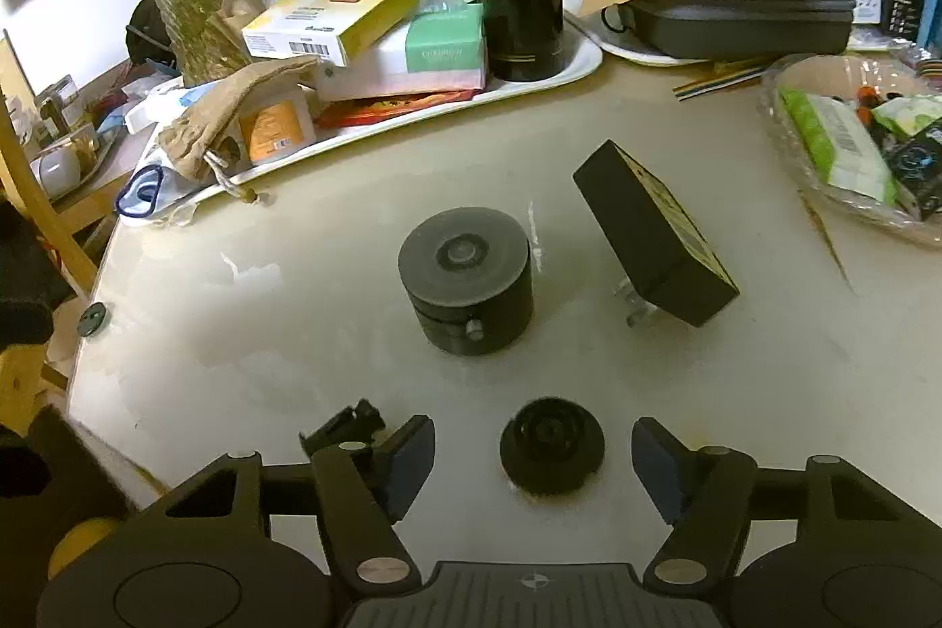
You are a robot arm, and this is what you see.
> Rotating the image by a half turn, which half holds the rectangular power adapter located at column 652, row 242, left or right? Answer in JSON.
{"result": "left"}
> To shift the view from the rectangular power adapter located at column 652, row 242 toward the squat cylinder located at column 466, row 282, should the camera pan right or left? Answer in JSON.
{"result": "left"}
